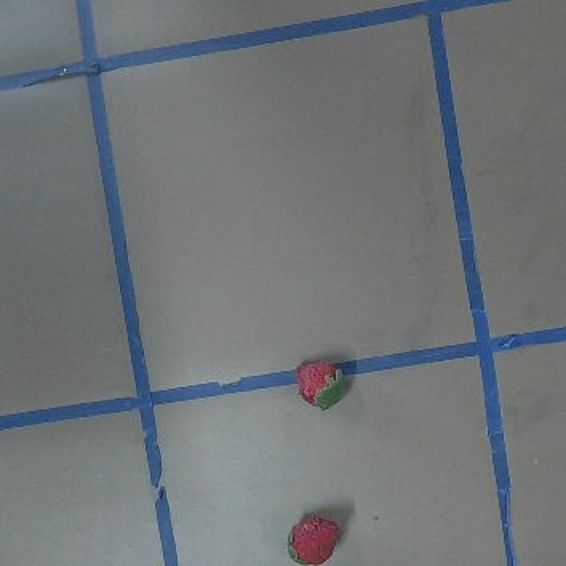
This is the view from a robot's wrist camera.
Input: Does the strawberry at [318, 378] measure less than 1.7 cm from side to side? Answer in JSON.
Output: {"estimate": false}
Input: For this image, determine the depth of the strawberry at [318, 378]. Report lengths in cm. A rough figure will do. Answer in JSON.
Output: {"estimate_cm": 50}
